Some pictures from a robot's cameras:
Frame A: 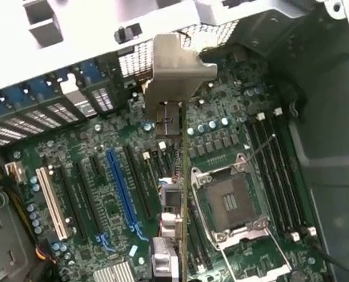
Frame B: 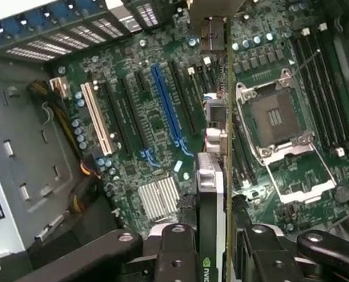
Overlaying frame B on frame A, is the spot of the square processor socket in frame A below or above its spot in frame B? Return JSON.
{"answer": "below"}

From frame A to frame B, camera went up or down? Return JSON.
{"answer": "down"}

